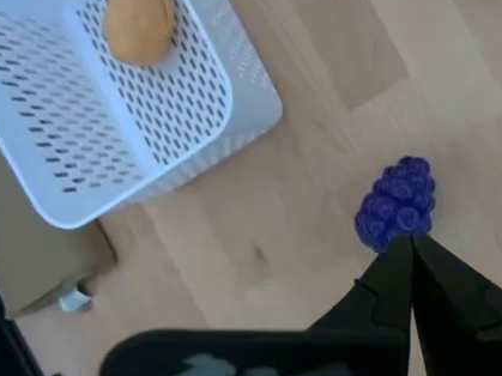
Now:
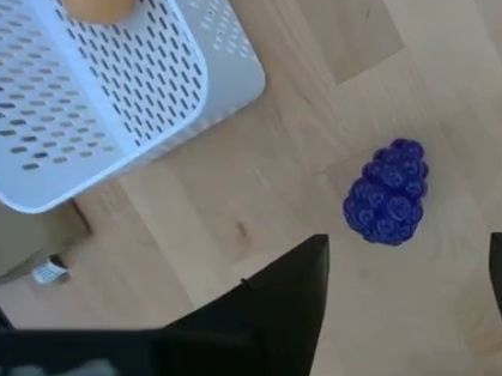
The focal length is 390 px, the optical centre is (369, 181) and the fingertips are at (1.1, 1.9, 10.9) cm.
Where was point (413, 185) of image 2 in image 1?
[420, 198]
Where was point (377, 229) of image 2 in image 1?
[388, 240]
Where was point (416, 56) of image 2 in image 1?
[420, 82]
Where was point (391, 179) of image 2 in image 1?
[399, 191]
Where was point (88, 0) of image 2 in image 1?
[130, 43]
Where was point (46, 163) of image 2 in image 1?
[83, 186]
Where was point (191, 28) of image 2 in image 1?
[218, 54]
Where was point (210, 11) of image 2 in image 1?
[234, 47]
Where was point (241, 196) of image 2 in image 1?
[259, 220]
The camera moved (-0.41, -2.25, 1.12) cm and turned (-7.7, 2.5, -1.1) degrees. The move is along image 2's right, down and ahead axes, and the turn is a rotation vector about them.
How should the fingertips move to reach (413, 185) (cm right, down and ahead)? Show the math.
Same point in image 1: (420, 198)
Lens distortion: small
With the camera's turn undone = (420, 198) rotated by (7.7, -2.5, 1.1) degrees = (403, 146)
Parallax in y = 146 - 185 = -39 px
Pixels from centre = 146 - 181 = -35 px
Depth = (focal length * move down - pixels from centre * move ahead) / parallax = (390 * (-2.25) - (-35) * 1.12) / (-39) = (-877.5 - (-39.2)) / (-39) = -838.3 / (-39) = 21.5 cm
Right of the camera = (x - centre x) * depth / focal length = (413 - 369) * 21.5 / 390 = 2.4 cm
Down from the camera = (y - centre y) * depth / focal length = (185 - 181) * 21.5 / 390 = 0.2 cm
Offset = (right, down, depth) - fingertips = (2.4, 0.2, 21.5) - (1.1, 1.9, 10.9) = (1.3, -1.7, 10.6) cm
Between the fingers? no
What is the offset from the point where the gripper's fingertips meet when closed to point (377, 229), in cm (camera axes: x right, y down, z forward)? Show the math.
Same point in image 1: (388, 240)
Lens distortion: small
With the camera's turn undone = (388, 240) rotated by (7.7, -2.5, 1.1) degrees = (370, 187)
Parallax in y = 187 - 229 = -42 px
Pixels from centre = 187 - 181 = 6 px
Depth = (focal length * move down - pixels from centre * move ahead) / parallax = (390 * (-2.25) - 6 * 1.12) / (-42) = (-877.5 - 6.72) / (-42) = -884.22 / (-42) = 21.1 cm
Right of the camera = (x - centre x) * depth / focal length = (377 - 369) * 21.1 / 390 = 0.4 cm
Down from the camera = (y - centre y) * depth / focal length = (229 - 181) * 21.1 / 390 = 2.6 cm
Offset = (right, down, depth) - fingertips = (0.4, 2.6, 21.1) - (1.1, 1.9, 10.9) = (-0.7, 0.7, 10.2) cm
Between the fingers? no
